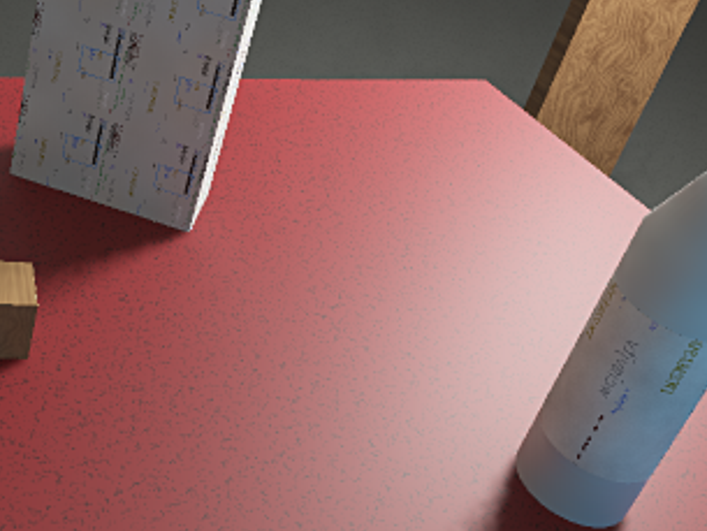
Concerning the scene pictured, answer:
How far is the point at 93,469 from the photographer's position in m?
0.577

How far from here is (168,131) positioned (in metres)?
0.752

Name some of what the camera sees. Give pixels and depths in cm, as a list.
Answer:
- box [135,59]: 72.5 cm
- bottle [673,311]: 58.7 cm

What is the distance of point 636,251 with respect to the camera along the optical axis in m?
0.602

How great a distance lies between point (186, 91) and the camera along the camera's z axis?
2.408 feet

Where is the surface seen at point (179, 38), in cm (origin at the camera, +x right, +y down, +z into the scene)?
(-12.1, -15.8, 71.3)

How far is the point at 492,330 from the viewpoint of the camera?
32.19 inches

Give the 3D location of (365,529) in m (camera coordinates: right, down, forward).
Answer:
(0.005, 0.150, 0.608)

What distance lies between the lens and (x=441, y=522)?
632 millimetres

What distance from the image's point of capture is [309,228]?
0.856 metres

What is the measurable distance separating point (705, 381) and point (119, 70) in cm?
43.2

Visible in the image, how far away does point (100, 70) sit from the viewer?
0.732m
